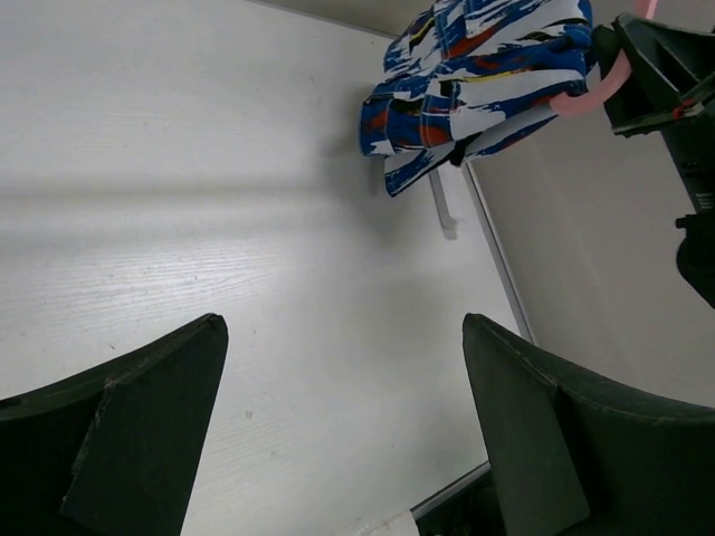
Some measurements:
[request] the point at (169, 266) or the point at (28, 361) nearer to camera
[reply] the point at (28, 361)
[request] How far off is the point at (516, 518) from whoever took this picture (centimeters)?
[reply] 10.1 cm
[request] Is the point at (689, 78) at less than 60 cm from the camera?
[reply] yes
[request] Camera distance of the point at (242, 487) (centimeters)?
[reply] 40.7 cm
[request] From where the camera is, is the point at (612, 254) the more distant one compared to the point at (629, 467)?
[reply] yes
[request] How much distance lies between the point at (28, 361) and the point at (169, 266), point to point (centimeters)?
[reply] 13.9 cm
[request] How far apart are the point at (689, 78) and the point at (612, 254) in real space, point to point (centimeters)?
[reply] 37.0 cm
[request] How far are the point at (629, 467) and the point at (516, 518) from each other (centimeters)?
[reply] 5.2 cm
